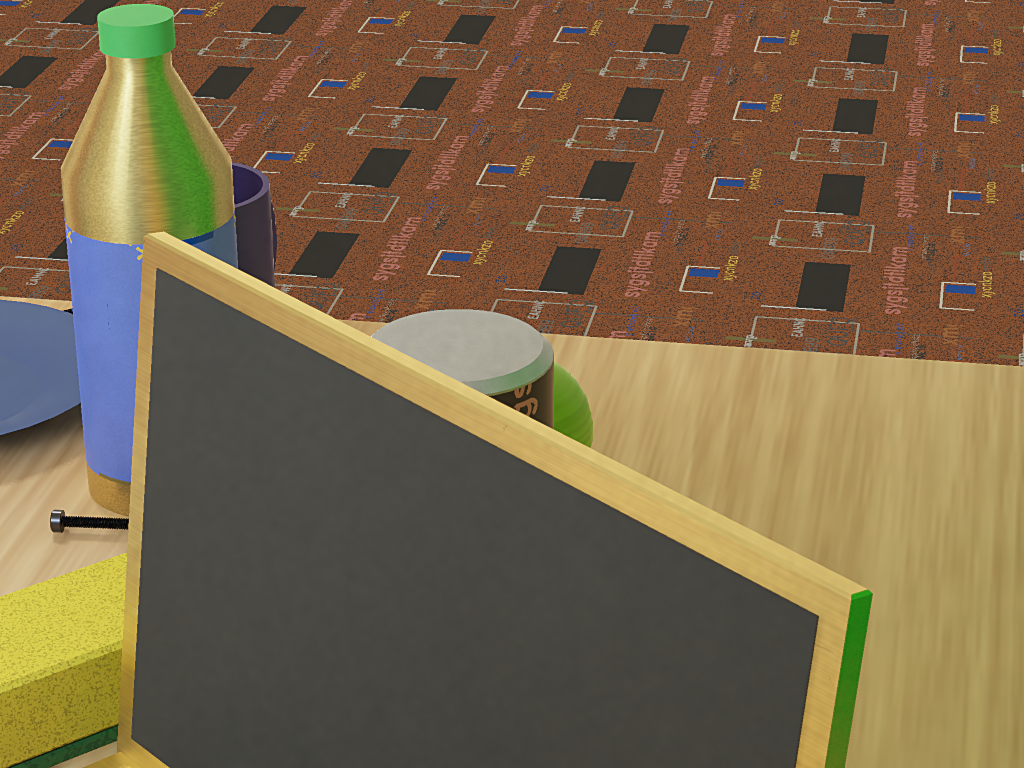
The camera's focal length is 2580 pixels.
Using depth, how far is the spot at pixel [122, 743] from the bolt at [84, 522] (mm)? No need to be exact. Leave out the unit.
185
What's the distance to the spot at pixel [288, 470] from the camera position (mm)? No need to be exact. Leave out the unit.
794
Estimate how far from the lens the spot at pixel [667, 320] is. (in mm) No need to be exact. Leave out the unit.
3451
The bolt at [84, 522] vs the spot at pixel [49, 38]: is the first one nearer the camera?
Yes.
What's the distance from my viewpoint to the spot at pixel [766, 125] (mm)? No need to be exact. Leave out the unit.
4141
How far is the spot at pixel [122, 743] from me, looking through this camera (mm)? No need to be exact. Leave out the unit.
898
